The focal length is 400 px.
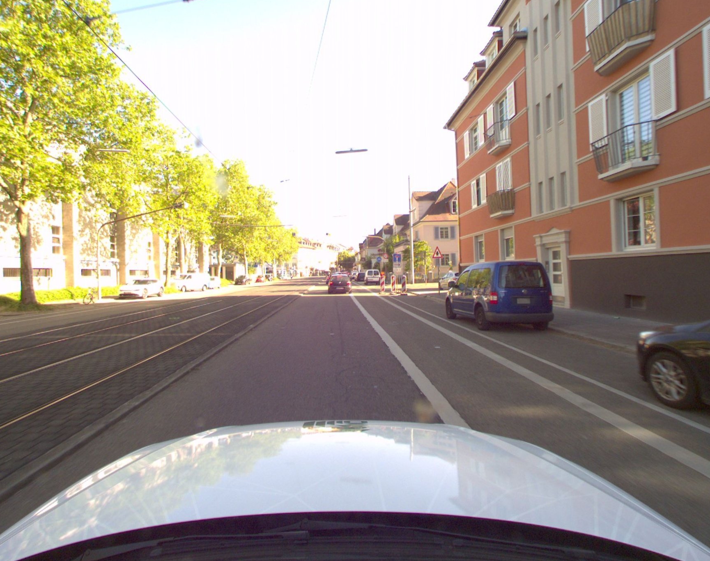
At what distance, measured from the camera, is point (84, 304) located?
2452 centimetres

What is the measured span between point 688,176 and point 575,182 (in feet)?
14.7

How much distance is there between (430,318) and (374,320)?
6.10ft

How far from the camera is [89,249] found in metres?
31.7

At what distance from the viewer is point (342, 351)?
764 centimetres

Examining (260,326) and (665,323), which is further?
(260,326)

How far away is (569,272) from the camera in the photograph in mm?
14388

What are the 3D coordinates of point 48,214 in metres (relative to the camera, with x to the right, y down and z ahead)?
(-22.06, -4.65, 26.96)

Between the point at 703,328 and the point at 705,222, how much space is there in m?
6.61

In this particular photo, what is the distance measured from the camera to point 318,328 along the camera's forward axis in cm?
1092

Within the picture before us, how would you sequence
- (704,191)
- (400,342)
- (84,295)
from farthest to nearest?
(84,295) → (704,191) → (400,342)

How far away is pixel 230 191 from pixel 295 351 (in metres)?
45.1

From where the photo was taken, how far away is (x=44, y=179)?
17.2 m

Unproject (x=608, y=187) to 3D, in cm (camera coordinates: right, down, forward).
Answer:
(746, -275, 1230)

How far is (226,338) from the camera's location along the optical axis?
29.1ft

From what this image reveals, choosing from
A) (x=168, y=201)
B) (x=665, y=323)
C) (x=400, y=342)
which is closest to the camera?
(x=665, y=323)

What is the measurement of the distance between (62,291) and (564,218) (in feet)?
100.0

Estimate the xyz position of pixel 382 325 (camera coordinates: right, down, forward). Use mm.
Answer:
(721, 1253, 11427)

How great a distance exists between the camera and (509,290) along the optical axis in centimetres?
1022

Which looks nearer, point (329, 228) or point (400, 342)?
point (400, 342)

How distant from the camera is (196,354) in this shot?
282 inches

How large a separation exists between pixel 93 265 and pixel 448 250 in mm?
35975

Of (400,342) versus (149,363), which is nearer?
(149,363)
